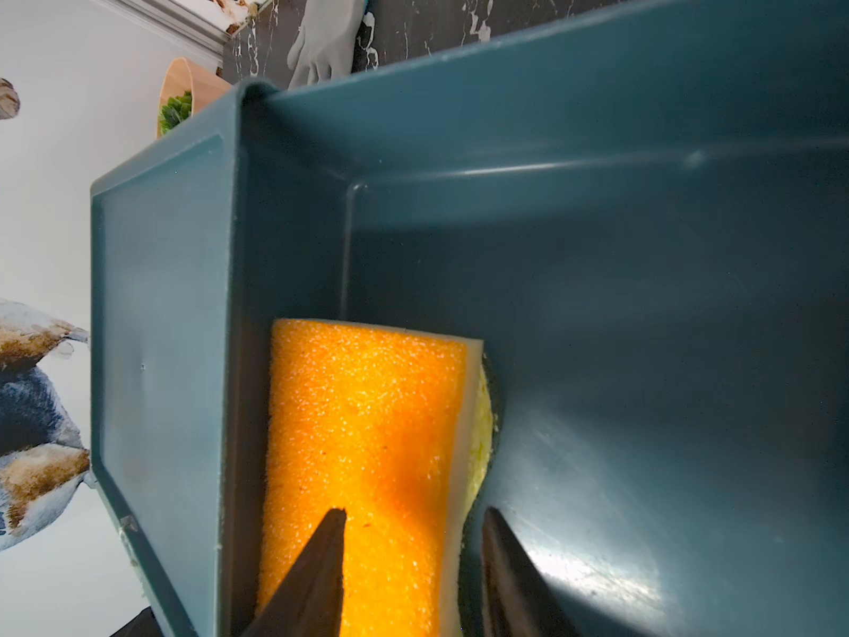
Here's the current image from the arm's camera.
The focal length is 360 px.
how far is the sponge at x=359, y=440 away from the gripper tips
26 mm in a straight line.
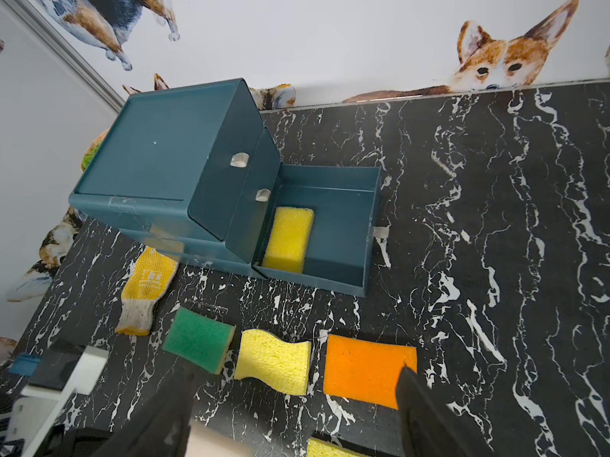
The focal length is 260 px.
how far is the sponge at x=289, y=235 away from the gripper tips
360 mm in a straight line.
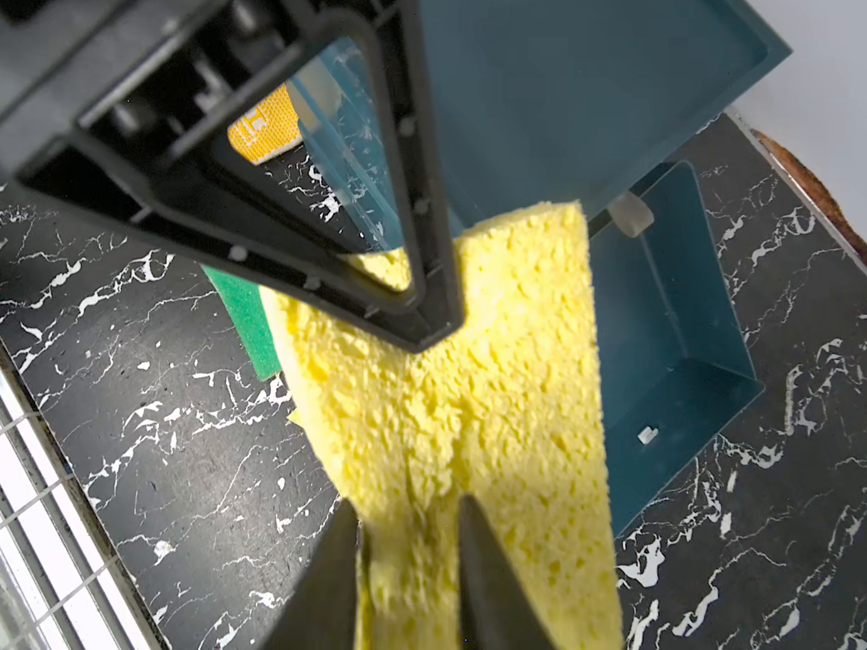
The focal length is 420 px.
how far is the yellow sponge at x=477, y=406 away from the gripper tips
28 mm in a straight line.
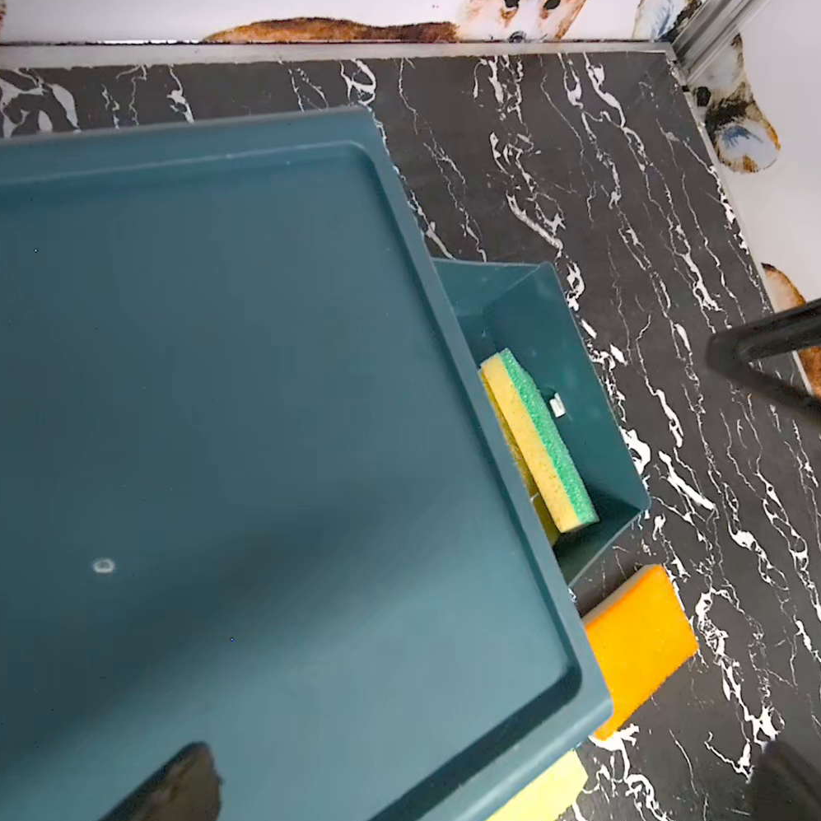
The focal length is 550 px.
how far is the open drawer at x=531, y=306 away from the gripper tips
346 mm in a straight line.
